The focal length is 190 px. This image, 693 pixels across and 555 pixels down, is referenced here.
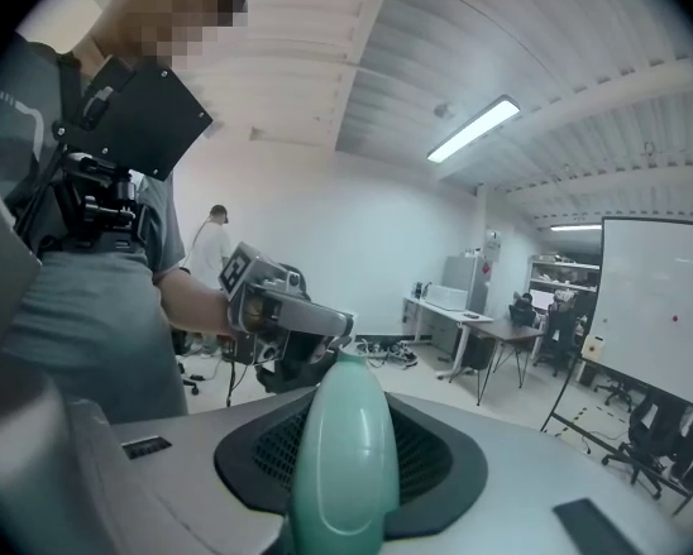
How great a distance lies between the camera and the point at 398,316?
328.8 cm

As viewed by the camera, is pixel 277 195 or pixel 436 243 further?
pixel 436 243

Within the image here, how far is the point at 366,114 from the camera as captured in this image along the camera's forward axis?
6.989 ft

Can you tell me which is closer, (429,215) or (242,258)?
(242,258)

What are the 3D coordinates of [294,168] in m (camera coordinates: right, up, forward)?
(-0.808, 1.677, 2.707)

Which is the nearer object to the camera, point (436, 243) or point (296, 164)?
point (296, 164)

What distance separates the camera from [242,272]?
227mm

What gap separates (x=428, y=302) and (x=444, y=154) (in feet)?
6.811

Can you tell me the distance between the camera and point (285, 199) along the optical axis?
2721mm

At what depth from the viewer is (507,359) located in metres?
2.685

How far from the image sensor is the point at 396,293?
3.223 metres

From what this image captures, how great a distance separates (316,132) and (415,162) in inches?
69.84

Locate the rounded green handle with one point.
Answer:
(345,474)

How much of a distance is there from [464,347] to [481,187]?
320.9 cm

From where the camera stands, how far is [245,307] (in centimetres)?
21.5

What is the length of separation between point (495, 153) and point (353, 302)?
328.0cm

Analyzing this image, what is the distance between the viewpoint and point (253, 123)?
2393 millimetres

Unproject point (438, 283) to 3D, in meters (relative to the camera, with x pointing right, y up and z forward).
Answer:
(1.719, -0.109, 3.384)
